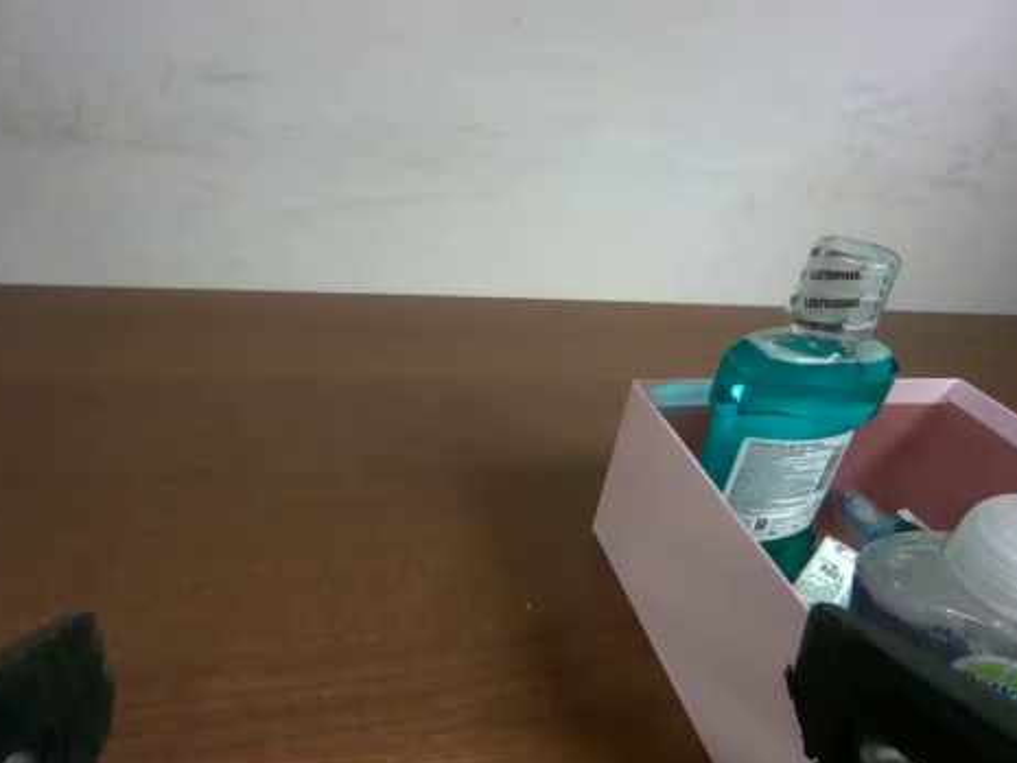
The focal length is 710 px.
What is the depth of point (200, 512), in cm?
36.1
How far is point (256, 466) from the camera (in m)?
0.398
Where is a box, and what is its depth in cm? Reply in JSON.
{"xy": [945, 451], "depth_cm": 38.1}
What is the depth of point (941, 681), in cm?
7.1
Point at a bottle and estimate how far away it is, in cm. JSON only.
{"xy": [803, 379], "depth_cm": 27.8}
